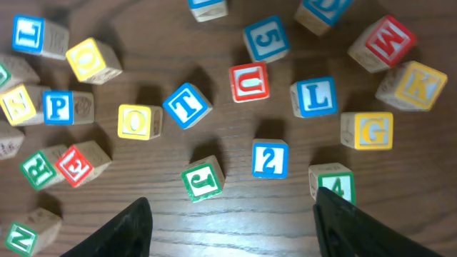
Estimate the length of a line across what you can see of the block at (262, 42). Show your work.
Real size ≈ 3.3 cm
Edge pixels: (247, 48), (285, 34)
Size in the image = sqrt((285 - 247)^2 + (48 - 34)^2) = 40 px
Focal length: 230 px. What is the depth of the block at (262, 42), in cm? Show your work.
Depth = focal length * real size / size in the image = 230 * 3.3 / 40 = 19.0 cm
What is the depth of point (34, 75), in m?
0.238
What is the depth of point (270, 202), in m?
0.233
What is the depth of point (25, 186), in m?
0.255
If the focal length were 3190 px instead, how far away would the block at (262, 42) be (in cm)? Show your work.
Depth = focal length * real size / size in the image = 3190 * 3.3 / 40 = 263.2 cm
